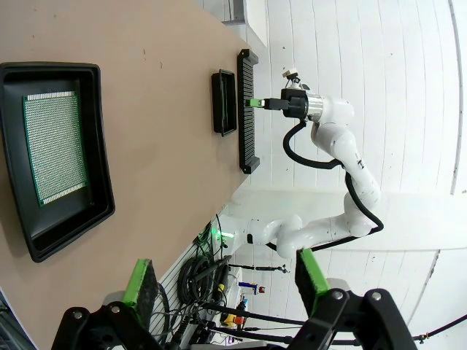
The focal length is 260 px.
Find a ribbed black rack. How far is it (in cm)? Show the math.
Location: (246, 58)
Edges: (247, 49), (249, 173)
Size in the image = √((249 - 247)² + (173 - 49)²) = 124 px
Real size ≈ 48.4 cm
Distance = focal length · real size / size in the image = 260 · 48.4 / 124 = 101.5 cm
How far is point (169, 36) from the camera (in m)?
0.464
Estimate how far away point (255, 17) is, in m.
1.219
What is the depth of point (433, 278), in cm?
203.0
